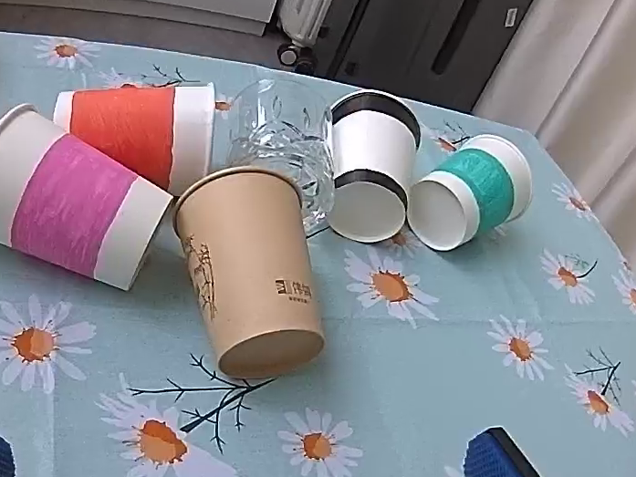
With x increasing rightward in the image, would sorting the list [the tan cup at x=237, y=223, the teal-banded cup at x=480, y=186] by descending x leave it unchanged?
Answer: no
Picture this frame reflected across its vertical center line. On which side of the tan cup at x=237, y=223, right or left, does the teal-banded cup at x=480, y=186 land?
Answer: left
